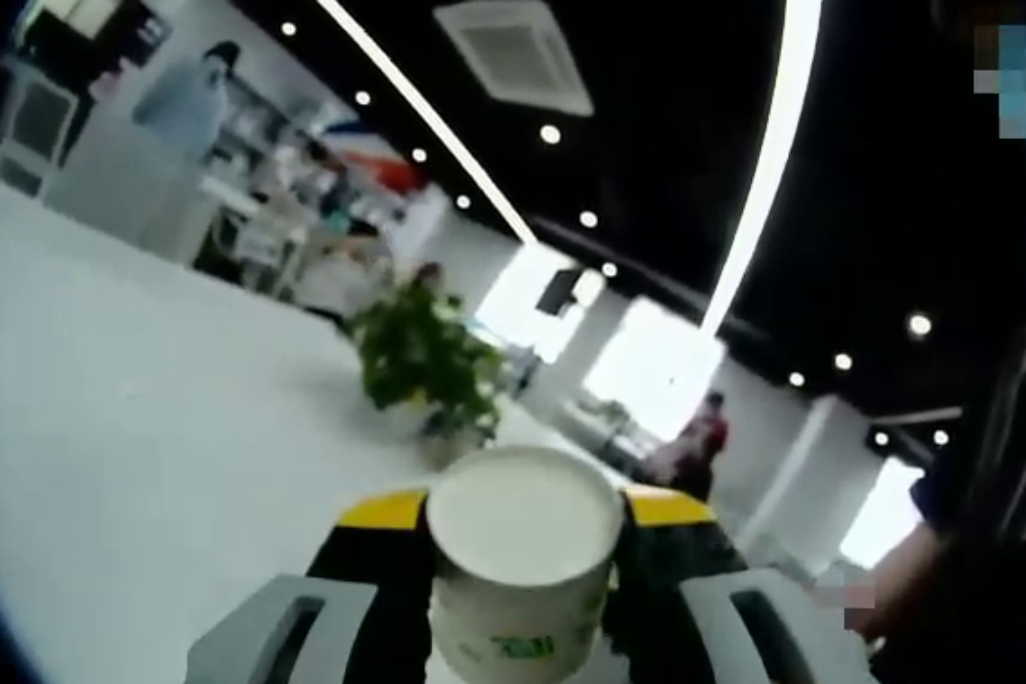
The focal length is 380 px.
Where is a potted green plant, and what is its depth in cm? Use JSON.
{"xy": [422, 359], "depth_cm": 69.3}
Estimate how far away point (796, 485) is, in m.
3.73
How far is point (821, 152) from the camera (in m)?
1.66
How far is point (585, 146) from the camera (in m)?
3.29
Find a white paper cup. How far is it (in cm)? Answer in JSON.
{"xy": [521, 580], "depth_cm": 7.5}
